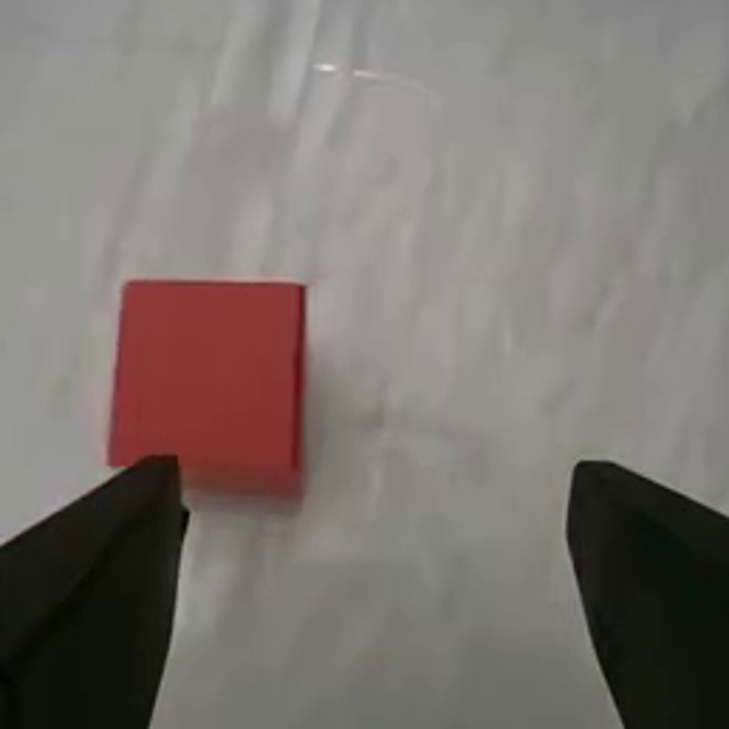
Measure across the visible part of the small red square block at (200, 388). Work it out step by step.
Actual size ≈ 2.9 cm
Opposite edges: (113, 387), (302, 391)
Apparent size = √((302 - 113)² + (391 - 387)²) = 189 px
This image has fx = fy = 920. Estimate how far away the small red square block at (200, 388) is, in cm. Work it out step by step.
Distance from the camera = focal length × actual size / apparent size = 920 × 2.9 / 189 = 14.1 cm
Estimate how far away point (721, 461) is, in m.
0.164
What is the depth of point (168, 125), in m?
0.188
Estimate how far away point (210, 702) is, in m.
0.156
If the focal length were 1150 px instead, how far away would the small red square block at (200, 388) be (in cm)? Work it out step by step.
Distance from the camera = focal length × actual size / apparent size = 1150 × 2.9 / 189 = 17.6 cm
